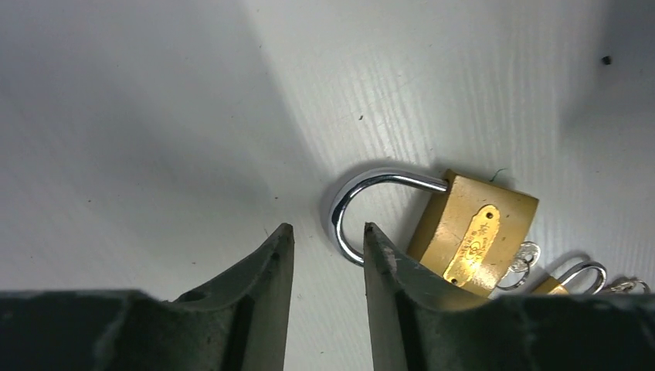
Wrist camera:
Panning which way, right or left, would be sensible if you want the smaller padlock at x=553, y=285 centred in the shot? right
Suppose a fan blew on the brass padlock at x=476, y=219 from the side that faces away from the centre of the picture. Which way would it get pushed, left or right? left
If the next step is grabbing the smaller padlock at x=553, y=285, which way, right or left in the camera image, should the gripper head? right
